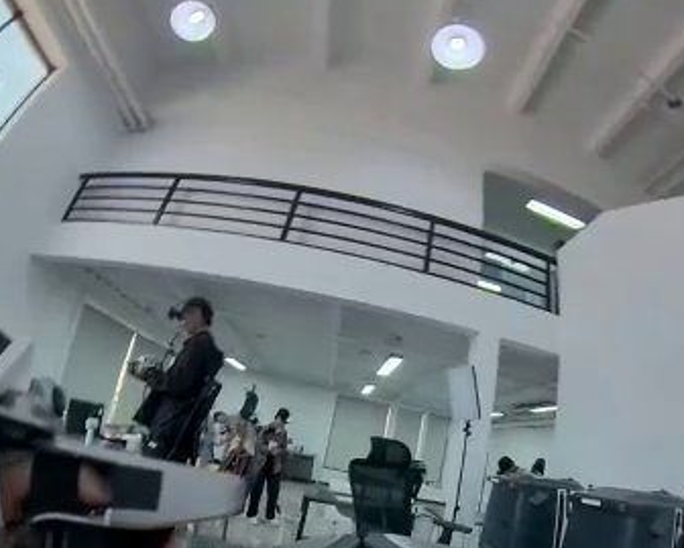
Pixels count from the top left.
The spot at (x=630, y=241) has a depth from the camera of 235 cm.
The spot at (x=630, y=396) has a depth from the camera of 170 cm.
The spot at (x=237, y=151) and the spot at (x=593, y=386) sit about 470 cm from each other.
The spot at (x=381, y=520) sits 138 cm from the camera.
